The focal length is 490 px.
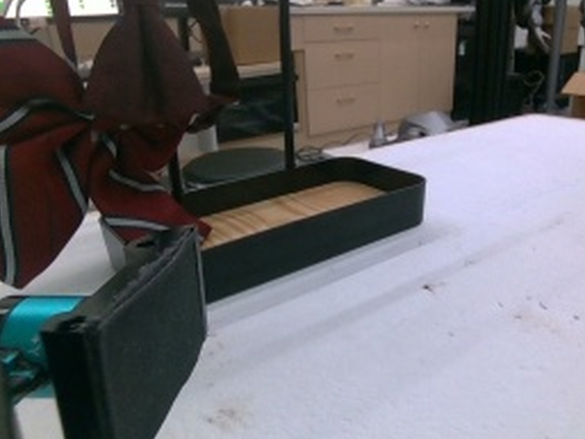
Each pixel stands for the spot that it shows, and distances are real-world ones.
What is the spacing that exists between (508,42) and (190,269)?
155.8 centimetres

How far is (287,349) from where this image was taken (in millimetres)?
215

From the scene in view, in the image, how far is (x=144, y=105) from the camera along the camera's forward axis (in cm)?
25.3

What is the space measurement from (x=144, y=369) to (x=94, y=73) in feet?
0.678

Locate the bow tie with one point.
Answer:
(58, 148)

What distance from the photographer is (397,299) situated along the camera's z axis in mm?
245

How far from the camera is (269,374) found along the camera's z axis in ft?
0.658

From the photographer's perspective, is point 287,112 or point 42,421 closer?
point 42,421

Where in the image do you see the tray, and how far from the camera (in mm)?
(324,217), 282 mm

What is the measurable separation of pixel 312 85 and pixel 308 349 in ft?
9.377

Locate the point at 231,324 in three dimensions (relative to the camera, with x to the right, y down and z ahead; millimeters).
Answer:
(-28, 50, 237)

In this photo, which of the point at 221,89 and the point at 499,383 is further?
the point at 221,89

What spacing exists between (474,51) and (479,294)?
4.591ft

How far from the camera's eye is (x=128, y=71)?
24.5cm

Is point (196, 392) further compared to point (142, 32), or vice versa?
point (142, 32)

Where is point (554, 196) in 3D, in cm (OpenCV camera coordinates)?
(20.6, -1.8, 36.6)

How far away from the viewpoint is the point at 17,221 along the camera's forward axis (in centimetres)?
24.3

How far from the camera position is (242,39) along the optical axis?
1.607 m

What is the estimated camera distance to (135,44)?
242 mm
